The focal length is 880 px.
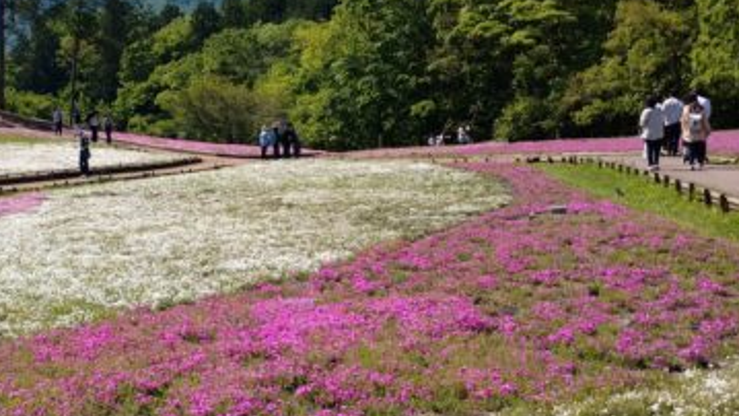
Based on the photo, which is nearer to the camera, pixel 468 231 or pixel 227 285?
pixel 227 285

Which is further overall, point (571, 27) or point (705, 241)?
point (571, 27)

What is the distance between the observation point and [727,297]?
58.5ft

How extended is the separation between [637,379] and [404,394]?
3427 mm

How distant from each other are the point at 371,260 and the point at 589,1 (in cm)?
6306

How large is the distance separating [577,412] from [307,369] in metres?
3.99

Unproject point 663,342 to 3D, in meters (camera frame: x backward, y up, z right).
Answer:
(-15.29, -2.15, 4.69)

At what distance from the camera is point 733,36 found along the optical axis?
62501mm

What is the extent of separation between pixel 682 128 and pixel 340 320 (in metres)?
27.0

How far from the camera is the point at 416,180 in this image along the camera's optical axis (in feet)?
131

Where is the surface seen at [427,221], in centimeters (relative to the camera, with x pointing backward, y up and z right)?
(-2833, -39, 172)

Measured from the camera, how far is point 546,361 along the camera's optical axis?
1445 centimetres

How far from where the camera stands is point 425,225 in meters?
27.5

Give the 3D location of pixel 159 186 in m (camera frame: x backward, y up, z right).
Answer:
(-39.50, 0.98, -9.61)

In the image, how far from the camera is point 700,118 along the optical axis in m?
34.9

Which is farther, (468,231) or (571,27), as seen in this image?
(571,27)

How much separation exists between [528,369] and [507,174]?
88.2ft

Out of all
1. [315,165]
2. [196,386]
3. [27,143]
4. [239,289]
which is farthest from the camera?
[27,143]

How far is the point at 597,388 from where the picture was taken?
13.2 meters

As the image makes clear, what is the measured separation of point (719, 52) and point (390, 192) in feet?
122

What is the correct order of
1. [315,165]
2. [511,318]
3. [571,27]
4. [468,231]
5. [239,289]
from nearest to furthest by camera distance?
[511,318], [239,289], [468,231], [315,165], [571,27]

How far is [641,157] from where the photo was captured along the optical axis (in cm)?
4281

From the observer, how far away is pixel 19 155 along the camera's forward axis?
172 ft
